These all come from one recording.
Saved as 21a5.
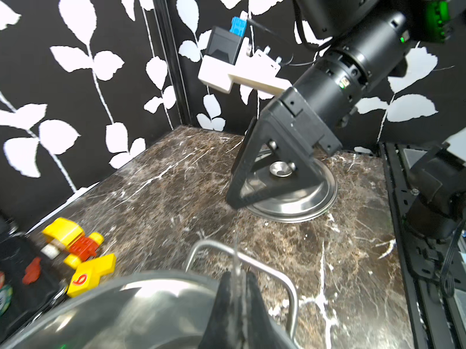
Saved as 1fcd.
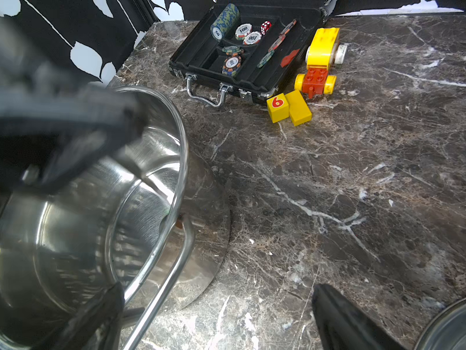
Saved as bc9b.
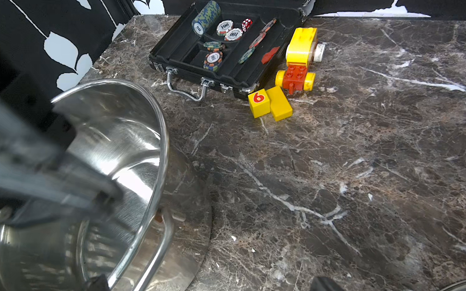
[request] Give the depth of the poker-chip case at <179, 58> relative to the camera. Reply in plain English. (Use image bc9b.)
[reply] Roughly 48.4 cm from the viewpoint.
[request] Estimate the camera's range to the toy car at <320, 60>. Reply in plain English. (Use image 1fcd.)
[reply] It's roughly 32.0 cm from the lens.
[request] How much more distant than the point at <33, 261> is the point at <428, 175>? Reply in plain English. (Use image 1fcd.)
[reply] Roughly 4.9 cm.
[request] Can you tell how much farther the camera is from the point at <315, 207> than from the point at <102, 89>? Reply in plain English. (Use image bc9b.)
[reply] The point at <315, 207> is 5.9 cm farther back.
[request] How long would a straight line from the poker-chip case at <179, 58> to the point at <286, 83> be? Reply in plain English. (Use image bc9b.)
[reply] Looks like 25.2 cm.
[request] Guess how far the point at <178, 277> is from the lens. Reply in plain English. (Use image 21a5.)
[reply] 16.2 cm, roughly.
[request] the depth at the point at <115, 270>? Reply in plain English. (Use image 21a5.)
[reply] Around 36.4 cm.
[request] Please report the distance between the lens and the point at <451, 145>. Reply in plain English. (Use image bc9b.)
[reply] Roughly 30.4 cm from the viewpoint.
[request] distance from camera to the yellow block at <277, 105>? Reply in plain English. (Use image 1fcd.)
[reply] Maybe 34.0 cm.
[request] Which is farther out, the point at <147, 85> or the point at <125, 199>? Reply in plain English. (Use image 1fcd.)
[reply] The point at <147, 85> lies farther out.
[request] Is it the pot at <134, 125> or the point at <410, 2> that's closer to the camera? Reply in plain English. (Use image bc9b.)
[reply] The pot at <134, 125> is closer to the camera.
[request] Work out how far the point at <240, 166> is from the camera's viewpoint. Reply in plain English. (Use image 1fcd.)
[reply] I'd estimate 34.3 cm.
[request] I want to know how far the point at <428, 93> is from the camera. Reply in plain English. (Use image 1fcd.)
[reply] Approximately 31.3 cm.
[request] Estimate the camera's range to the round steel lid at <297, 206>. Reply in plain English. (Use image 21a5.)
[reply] It's 42.3 cm away.
